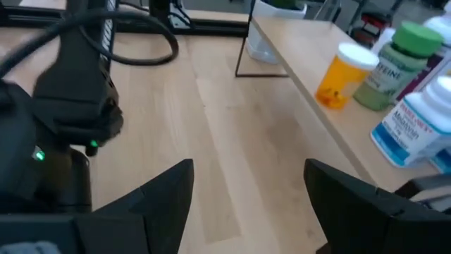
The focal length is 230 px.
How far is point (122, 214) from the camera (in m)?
0.06
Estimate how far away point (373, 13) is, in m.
3.13
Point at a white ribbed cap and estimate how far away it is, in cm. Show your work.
Position in the image: (354, 55)
Edge pixels: (339, 47), (376, 66)
Size in pixels = √((376 - 339)² + (66 - 47)²) = 42 px
True size ≈ 4.2 cm
Distance from the camera = focal length · true size / size in pixels = 230 · 4.2 / 42 = 23.0 cm
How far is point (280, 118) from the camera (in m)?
0.48
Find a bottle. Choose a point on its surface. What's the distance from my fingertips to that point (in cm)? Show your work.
Where the fingertips would meet: pixel (248, 167), depth ≈ 10.9 cm
Bottle: pixel (404, 53), depth ≈ 24.6 cm
Forward = object depth - fingertip depth = 24.6 - 10.9 = 13.7 cm
Right of the fingertips ≈ 18.3 cm
Down from the fingertips ≈ -10.0 cm
Total distance = √(forward² + right² + down²) = √(13.7² + 18.3² + (-10.0)²) = 25.0 cm
